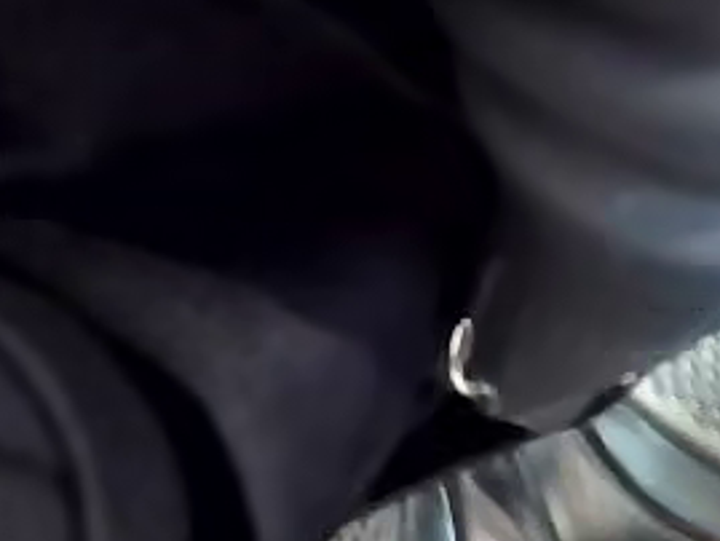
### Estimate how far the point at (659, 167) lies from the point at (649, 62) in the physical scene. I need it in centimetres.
In the real scene, the point at (649, 62) and the point at (659, 167) are separated by 1.2 cm, point to point.

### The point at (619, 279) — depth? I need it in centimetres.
From the viewpoint of this photo, the point at (619, 279) is 7.7 cm away.

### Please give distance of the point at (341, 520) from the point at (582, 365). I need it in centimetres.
In the real scene, the point at (341, 520) and the point at (582, 365) are separated by 2.8 cm, point to point.

